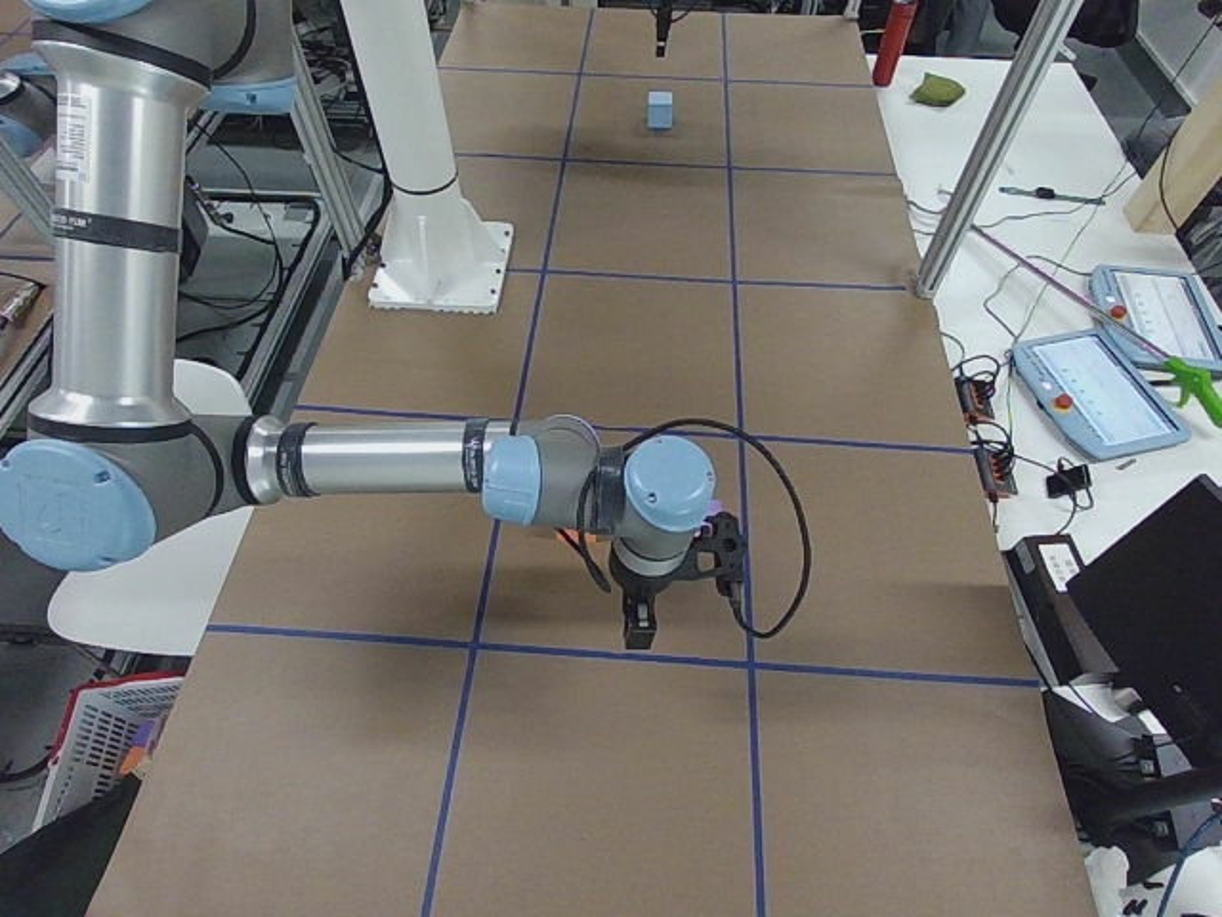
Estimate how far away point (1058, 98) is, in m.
2.07
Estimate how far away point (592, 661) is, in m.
1.01
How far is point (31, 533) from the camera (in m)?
0.57
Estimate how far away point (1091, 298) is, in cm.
154.4
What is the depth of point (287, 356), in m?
2.42
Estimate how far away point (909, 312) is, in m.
1.40
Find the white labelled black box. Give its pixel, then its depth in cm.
(1041, 572), 113.3 cm
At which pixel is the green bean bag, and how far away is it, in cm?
(936, 90), 203.6 cm
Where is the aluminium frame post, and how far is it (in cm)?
(1001, 149), 115.0 cm
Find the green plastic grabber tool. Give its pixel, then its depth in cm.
(1190, 377), 132.8 cm
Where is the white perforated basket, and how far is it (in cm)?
(104, 717), 164.2 cm
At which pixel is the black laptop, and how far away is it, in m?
(1152, 600), 0.867 m
